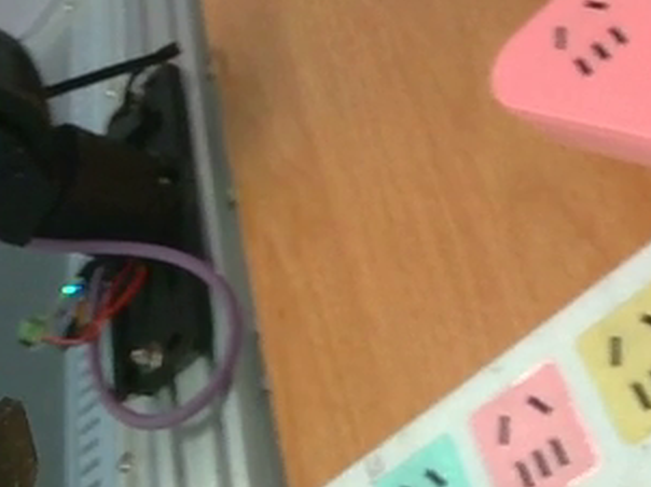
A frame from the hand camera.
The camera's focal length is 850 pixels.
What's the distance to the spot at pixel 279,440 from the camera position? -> Approximately 37.1 centimetres.
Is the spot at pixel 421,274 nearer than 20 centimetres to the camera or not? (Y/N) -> N
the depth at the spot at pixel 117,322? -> Close to 46.2 centimetres.
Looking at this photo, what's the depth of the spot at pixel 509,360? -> Estimated at 25.7 centimetres.
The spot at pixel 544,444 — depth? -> Somewhere near 24.0 centimetres.
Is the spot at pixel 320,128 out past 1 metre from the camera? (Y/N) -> N
